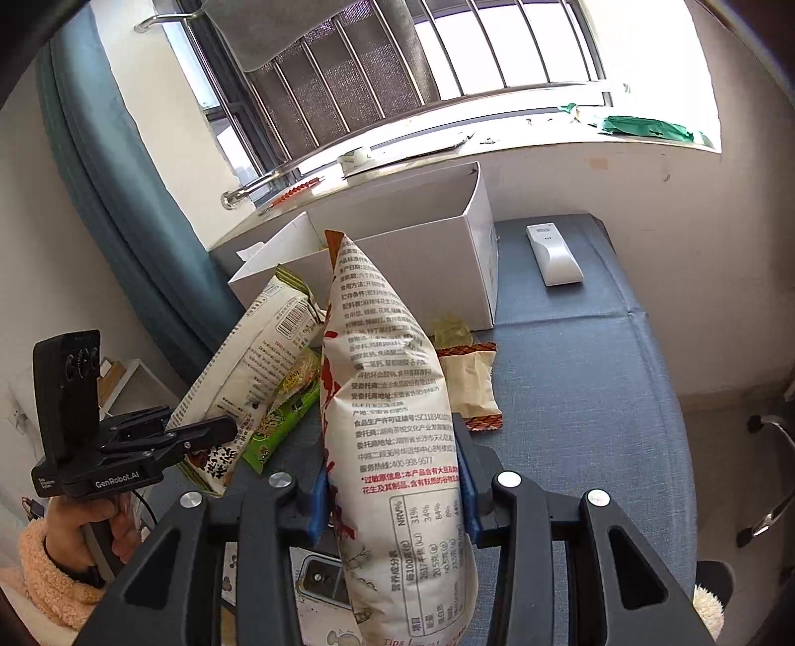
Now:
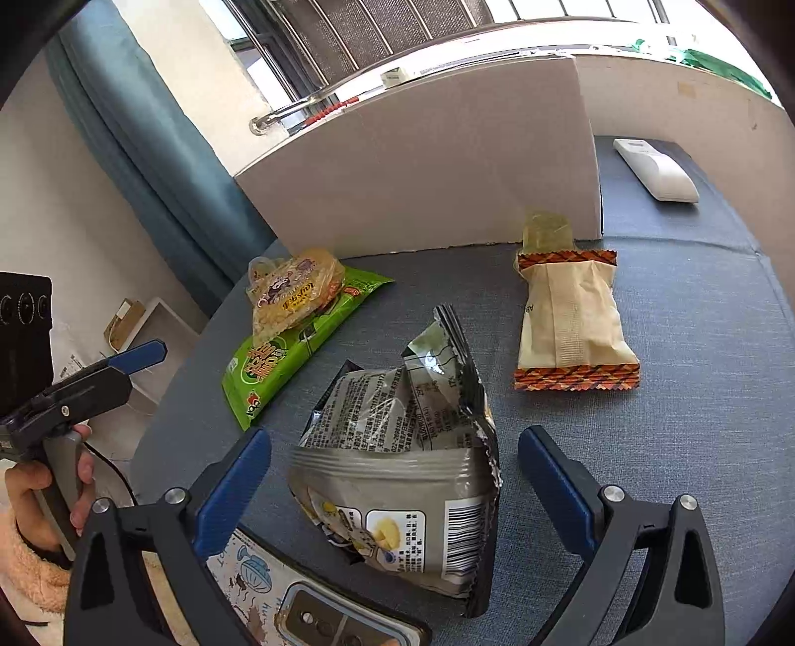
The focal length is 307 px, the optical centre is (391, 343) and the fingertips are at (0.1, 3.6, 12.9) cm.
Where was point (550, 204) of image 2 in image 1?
[453, 312]
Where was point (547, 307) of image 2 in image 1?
[446, 383]
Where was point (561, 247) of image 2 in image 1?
[458, 343]
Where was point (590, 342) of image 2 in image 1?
[467, 404]
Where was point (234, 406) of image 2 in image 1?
[248, 456]
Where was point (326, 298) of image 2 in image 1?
[308, 381]
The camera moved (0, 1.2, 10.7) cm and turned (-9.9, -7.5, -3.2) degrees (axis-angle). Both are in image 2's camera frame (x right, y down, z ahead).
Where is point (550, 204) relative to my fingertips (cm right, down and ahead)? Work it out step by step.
In image 1: (453, 312)
Lens distortion: too large to triangulate
Estimated depth ≈ 15.6 cm
Right of the camera ≈ 9.8 cm
Down from the camera ≈ -8.5 cm
Offset = (right, down, depth) − fingertips = (9.8, -8.5, 15.6) − (0.1, 3.6, 12.9) = (9.7, -12.1, 2.7) cm
If I closed now, would that point be between the fingertips? no
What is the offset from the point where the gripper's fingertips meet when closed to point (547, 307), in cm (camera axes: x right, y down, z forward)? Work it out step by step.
In image 1: (446, 383)
Lens distortion: too large to triangulate
Estimated depth ≈ 13.1 cm
Right of the camera ≈ 7.4 cm
Down from the camera ≈ -1.7 cm
Offset = (right, down, depth) − fingertips = (7.4, -1.7, 13.1) − (0.1, 3.6, 12.9) = (7.3, -5.3, 0.2) cm
If I closed now, would that point be between the fingertips? no
